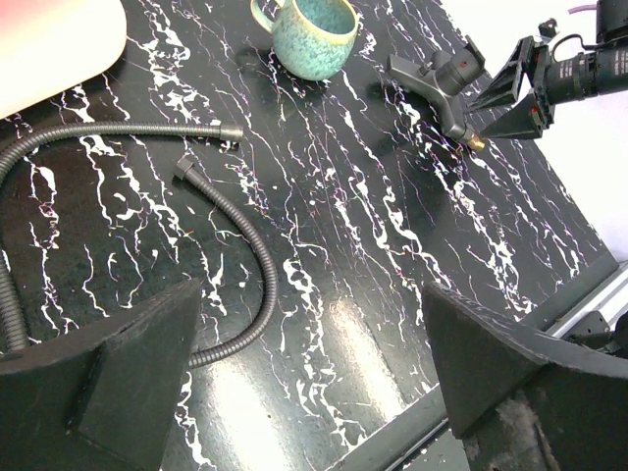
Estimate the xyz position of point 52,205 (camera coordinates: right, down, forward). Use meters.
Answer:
(-0.244, -0.031, 0.352)

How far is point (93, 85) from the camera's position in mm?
413

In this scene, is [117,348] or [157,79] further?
[157,79]

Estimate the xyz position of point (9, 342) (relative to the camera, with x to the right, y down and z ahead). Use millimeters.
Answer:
(-242, 82, 299)

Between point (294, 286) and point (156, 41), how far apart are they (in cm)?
34.5

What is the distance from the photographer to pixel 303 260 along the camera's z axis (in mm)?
433

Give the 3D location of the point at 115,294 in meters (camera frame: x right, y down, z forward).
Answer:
(-0.182, 0.051, 0.345)

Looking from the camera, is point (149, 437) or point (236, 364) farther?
point (236, 364)

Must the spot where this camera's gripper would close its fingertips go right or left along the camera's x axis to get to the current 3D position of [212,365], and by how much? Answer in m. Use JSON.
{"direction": "left", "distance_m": 0.094}

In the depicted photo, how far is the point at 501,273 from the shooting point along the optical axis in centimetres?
54.9

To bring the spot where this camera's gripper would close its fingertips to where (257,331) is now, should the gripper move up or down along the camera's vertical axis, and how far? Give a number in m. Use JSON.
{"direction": "down", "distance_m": 0.071}

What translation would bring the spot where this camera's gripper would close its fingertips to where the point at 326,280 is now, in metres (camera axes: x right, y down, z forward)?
(0.014, 0.027, 0.286)

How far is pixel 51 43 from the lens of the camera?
1.250 ft

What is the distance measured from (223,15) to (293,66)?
13.0cm

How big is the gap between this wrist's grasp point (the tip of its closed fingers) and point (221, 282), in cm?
25.7

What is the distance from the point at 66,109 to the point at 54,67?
40mm

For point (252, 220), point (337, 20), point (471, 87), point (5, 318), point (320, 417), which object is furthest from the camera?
point (471, 87)

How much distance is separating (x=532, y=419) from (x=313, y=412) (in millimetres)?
332

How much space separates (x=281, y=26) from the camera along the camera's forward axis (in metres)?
0.481

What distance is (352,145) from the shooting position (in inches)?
20.80

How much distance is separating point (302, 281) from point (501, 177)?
1.360ft

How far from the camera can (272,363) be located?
0.377 meters

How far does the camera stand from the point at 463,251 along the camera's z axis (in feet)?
1.756

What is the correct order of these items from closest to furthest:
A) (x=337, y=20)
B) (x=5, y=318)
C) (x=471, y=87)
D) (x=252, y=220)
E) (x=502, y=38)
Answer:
1. (x=5, y=318)
2. (x=252, y=220)
3. (x=337, y=20)
4. (x=471, y=87)
5. (x=502, y=38)

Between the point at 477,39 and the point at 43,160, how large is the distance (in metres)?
0.799

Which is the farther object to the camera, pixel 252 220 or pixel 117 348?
pixel 252 220

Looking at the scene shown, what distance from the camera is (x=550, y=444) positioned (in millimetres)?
70
